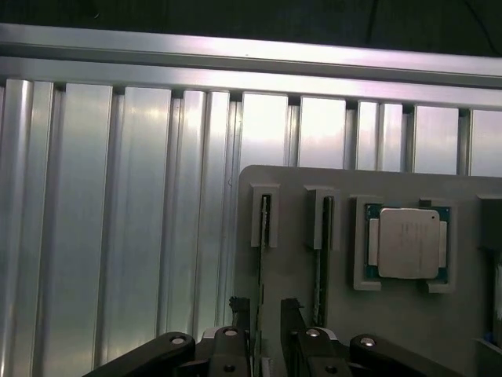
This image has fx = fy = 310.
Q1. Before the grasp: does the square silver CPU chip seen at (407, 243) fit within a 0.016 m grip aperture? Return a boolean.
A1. False

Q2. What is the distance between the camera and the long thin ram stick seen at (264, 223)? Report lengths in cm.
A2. Approximately 17.7 cm.

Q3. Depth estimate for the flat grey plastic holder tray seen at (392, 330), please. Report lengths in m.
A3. Approximately 0.199 m.

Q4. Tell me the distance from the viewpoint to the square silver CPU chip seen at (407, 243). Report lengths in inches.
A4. Approximately 7.4 in.

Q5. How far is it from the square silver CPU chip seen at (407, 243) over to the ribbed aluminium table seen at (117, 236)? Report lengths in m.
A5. Approximately 0.185 m.

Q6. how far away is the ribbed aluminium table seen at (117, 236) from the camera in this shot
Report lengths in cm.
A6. Approximately 20.4 cm.

